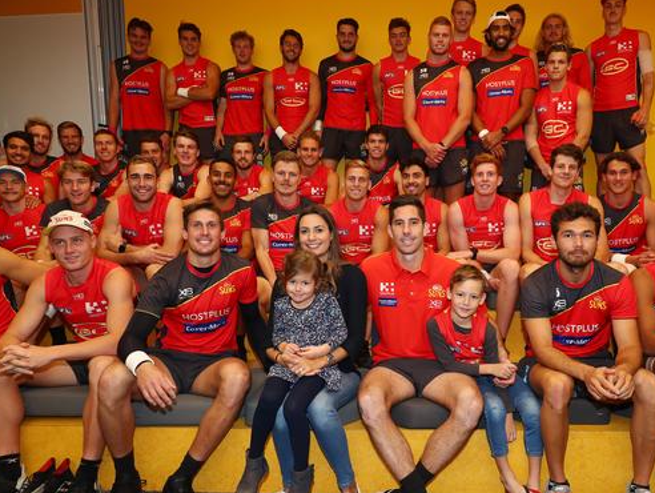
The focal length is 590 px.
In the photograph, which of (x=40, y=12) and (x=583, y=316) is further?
(x=40, y=12)

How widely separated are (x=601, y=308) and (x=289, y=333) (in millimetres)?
1433

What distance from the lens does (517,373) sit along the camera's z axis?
2.75m

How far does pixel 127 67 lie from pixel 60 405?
3999 mm

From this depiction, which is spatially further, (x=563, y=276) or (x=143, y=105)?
(x=143, y=105)

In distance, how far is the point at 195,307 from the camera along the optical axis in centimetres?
281

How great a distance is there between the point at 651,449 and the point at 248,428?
1.76 m

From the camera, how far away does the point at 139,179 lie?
3.79 meters

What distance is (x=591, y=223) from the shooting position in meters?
2.65

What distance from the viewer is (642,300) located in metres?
2.72

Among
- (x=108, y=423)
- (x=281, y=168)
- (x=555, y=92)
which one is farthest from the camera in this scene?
(x=555, y=92)

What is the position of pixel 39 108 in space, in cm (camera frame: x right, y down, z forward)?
(-315, -150, 654)

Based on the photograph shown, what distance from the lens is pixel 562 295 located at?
8.89ft

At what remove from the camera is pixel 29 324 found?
2.80 meters

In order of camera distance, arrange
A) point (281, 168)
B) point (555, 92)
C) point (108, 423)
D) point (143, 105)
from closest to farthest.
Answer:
point (108, 423)
point (281, 168)
point (555, 92)
point (143, 105)

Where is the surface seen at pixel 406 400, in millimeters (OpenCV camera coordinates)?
(357, 692, 2633)

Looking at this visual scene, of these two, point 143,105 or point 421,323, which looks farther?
point 143,105

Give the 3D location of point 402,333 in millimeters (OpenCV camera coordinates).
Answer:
(363, 421, 2832)

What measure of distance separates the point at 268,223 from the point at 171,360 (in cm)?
138

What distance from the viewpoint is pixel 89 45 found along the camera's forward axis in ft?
21.2

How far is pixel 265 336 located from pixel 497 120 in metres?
3.01

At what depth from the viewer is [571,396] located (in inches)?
100

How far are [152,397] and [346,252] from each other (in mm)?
1928
